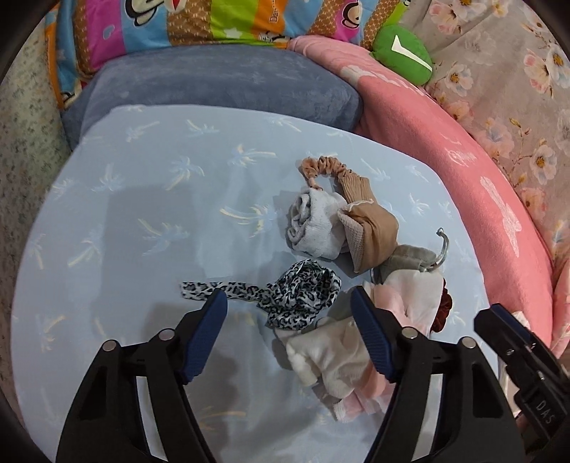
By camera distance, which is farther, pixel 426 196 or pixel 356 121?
pixel 356 121

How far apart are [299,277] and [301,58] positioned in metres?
0.77

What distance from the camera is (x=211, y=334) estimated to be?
89 millimetres

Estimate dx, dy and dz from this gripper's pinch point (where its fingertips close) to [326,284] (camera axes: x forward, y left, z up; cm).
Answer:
(1.4, -2.5, 0.0)

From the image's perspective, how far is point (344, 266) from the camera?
20.1cm

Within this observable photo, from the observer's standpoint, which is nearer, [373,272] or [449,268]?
[373,272]

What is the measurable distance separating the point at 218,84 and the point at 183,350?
1.448 feet

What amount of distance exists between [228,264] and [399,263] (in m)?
0.14

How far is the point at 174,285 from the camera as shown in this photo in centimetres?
15.0

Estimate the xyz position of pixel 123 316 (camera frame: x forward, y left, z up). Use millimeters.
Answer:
(124, 128, -64)

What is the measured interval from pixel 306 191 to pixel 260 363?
0.15 m

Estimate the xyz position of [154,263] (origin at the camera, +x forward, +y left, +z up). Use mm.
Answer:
(153, 110, -25)

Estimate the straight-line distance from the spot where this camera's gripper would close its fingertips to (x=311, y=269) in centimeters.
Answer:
2.8

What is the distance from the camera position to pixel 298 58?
0.57 metres

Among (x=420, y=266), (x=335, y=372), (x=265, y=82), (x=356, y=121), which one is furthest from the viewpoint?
(x=356, y=121)

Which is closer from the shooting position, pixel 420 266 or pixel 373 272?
pixel 420 266

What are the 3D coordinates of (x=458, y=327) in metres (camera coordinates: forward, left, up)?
(0.204, -0.222, -0.125)

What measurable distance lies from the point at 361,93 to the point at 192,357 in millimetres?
692

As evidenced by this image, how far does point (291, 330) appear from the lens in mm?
150

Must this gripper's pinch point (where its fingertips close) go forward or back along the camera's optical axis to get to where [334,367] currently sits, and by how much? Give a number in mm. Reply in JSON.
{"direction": "back", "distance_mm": 27}

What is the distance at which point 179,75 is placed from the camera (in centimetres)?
30.9

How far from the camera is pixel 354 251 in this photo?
171 millimetres

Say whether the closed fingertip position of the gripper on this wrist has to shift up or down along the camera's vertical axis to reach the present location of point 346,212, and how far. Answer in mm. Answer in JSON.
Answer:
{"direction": "up", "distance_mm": 50}

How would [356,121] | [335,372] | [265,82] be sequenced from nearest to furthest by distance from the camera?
[335,372], [265,82], [356,121]

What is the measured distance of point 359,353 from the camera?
3.94 inches

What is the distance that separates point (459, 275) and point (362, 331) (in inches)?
10.74

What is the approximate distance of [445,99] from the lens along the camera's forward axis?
0.75 m
